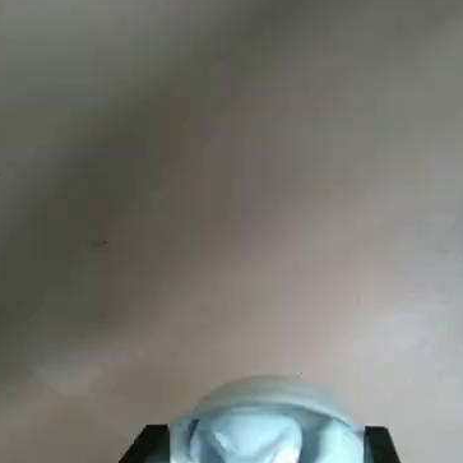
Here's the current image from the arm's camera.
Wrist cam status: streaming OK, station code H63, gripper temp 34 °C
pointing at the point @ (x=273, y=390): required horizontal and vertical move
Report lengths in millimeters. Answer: 2 mm to the right and 18 mm up, roughly.
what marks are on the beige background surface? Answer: A few tiny dark specks
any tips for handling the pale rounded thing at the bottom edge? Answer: Light grip, move slowly
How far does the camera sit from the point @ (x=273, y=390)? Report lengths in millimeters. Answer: The depth is 157 mm.
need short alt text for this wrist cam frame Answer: Pale rounded object above a plain surface
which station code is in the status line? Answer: The station code is H63.
